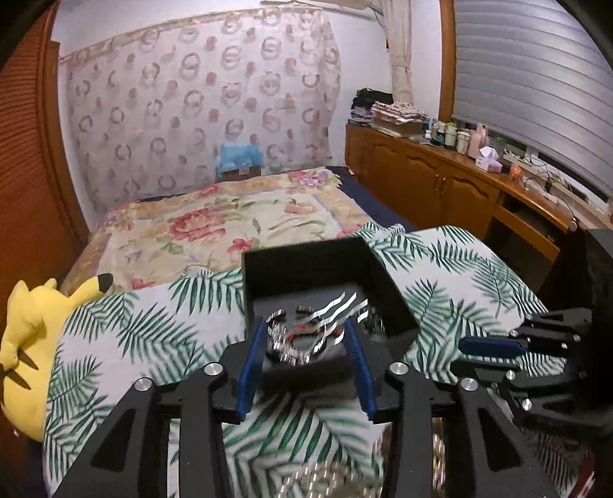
how far is the floral bed at (228,227) from the wooden cabinet at (444,179) in real life
Tell me briefly.

Roughly 119.5 cm.

How much distance separates the camera from the silver jewelry at (303,333)? Answer in a sentence.

It's roughly 21.6 cm from the lens.

How far off is the silver jewelry at (303,333) from the surface at (410,255)? Tell me briefly.

Estimated: 19.9 cm.

how far is the surface at (213,168) from the surface at (307,471) in real life
Tell me briefly.

Somewhere around 205.7 cm.

Can you estimate how far the surface at (199,216) is from the surface at (222,245)? Tell me briefly.

Around 31.1 cm, point to point.

How far from the surface at (251,209) is the surface at (498,238)? Answer in a sentence.

I get 133.6 cm.

Seen from the camera, which is farther off, the floral bed at (228,227) or the wooden cabinet at (444,179)? Answer in a sentence.

The wooden cabinet is the more distant one.

